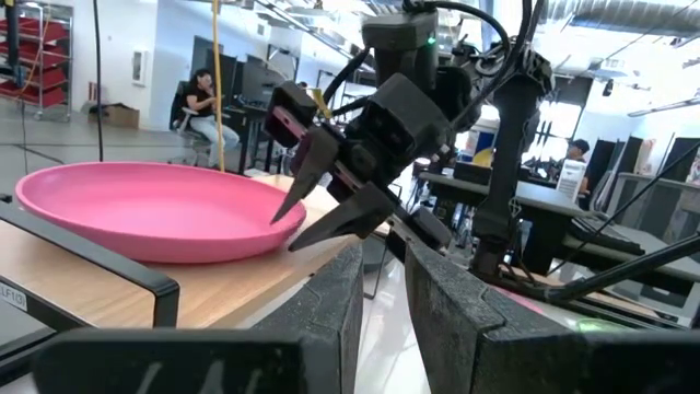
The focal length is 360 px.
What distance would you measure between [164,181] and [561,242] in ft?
3.197

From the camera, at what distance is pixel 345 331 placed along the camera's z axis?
0.064 m

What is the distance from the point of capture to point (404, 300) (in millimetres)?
550

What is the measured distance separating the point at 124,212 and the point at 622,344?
316 mm

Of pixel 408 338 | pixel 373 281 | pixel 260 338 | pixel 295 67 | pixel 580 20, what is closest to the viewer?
pixel 260 338

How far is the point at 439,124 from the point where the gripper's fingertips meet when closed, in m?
0.187

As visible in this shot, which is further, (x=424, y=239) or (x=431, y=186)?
(x=431, y=186)

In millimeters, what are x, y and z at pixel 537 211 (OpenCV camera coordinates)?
(496, 31, 947)

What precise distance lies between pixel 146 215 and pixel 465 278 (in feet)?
0.921

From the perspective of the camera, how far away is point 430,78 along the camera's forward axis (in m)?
0.320

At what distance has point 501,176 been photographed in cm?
65.0

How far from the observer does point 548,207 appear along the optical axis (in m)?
0.941

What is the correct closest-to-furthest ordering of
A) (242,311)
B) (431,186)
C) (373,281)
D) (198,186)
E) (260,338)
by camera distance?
1. (260,338)
2. (242,311)
3. (198,186)
4. (373,281)
5. (431,186)

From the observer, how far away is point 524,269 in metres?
0.765

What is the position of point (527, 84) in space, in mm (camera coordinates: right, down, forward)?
(273, -180, 549)

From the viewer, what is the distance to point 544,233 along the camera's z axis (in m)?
0.953

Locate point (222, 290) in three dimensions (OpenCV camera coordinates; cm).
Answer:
(-7.1, 4.9, 19.3)

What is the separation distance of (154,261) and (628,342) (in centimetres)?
22.9

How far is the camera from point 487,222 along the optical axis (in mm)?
689

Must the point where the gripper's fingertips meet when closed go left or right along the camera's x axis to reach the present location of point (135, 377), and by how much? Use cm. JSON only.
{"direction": "left", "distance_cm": 3.2}

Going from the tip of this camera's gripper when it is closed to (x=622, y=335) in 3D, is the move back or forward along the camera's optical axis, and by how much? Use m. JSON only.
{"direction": "back", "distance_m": 0.075}

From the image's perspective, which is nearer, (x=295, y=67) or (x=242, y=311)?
(x=242, y=311)

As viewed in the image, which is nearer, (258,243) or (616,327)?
(258,243)

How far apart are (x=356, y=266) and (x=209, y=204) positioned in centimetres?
28.1

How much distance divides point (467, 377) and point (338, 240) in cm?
26.2

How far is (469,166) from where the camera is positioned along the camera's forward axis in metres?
1.083

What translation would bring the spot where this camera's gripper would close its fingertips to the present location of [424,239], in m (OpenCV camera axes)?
(0.051, 0.014, 0.193)
